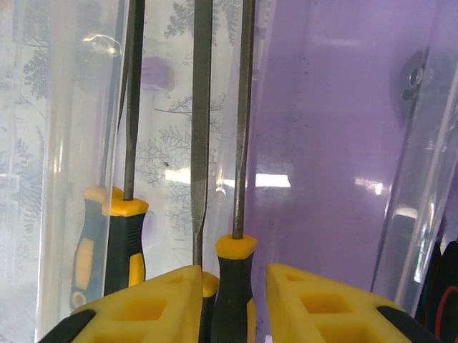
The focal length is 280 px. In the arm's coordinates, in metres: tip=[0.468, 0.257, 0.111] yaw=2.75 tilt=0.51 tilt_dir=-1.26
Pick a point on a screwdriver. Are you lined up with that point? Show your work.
Screwdriver: at (234, 312)
Going straight down, the gripper lands at: (239, 271)
Error right in the picture ≈ -0.002 m
Error up in the picture ≈ -0.014 m
Picture right, in the arm's axes = (cos(yaw), sin(yaw)) = (cos(2.75), sin(2.75)) = (-0.924, 0.382)
Picture up, in the arm's axes = (-sin(yaw), cos(yaw)) = (-0.382, -0.924)
Move = error right × picture right + error up × picture up = -0.002 × (-0.924, 0.382) + (-0.014) × (-0.382, -0.924) = (0.007, 0.012) m
Target = tip + move = (0.468, 0.257) + (0.007, 0.012) = (0.475, 0.269) m
Distance to move = √(0.007² + 0.012²) = 0.014 m
Lined up (within 0.02 m)? 0.014 < 0.02, so yes
